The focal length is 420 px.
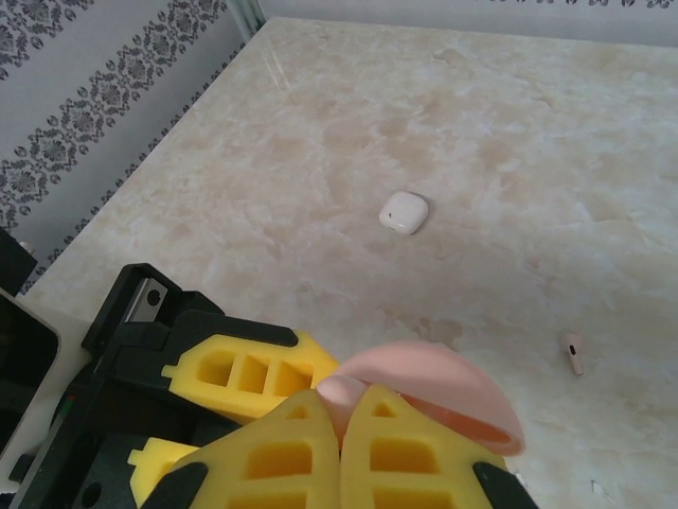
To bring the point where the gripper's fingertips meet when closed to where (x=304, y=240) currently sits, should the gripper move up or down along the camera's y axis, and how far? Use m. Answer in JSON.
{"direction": "up", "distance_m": 0.057}

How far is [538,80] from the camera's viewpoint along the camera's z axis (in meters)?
0.504

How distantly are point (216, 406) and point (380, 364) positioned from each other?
2.07 inches

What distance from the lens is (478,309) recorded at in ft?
1.256

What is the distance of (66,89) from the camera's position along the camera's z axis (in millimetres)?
581

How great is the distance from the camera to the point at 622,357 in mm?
331

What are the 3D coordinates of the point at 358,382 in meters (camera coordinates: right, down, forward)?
(0.004, 0.027, 0.092)

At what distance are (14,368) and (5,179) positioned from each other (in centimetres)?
60.9

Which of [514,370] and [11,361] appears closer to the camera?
[11,361]

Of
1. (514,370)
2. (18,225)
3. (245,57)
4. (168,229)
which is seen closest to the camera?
(514,370)

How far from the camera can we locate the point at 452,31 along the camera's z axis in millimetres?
596

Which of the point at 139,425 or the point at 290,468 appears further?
the point at 139,425

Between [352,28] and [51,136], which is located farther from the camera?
[352,28]

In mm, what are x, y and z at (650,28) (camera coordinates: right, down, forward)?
(365, -270, 483)

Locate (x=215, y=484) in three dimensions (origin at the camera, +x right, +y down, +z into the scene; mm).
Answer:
(-17, 32, 58)

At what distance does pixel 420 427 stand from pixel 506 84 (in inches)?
21.29

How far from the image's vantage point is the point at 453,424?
9.4 centimetres

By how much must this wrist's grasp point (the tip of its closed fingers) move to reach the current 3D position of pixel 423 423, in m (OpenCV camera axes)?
(0.015, -0.005, -0.018)

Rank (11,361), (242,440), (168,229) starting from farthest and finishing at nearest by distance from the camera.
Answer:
(168,229) → (11,361) → (242,440)

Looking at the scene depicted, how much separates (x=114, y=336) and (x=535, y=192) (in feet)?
1.358

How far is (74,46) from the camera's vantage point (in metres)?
0.573

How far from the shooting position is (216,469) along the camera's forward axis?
0.202ft

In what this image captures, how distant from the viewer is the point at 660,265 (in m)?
0.359

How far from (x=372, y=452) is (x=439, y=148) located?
46.5 centimetres

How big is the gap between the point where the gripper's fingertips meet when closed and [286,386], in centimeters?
3.2

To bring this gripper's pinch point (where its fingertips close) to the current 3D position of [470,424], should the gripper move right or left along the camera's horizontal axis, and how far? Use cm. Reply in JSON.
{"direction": "right", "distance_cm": 2.9}

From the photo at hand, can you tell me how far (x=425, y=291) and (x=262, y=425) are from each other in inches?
13.54
